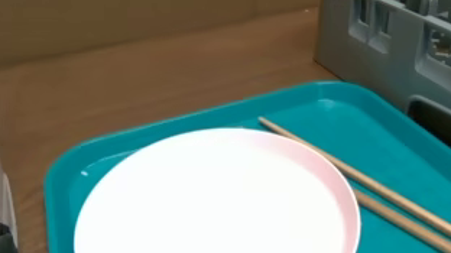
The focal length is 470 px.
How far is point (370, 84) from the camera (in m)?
0.472
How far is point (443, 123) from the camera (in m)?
0.396
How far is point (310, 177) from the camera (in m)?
0.351
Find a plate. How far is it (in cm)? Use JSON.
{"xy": [216, 242], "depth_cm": 31.0}
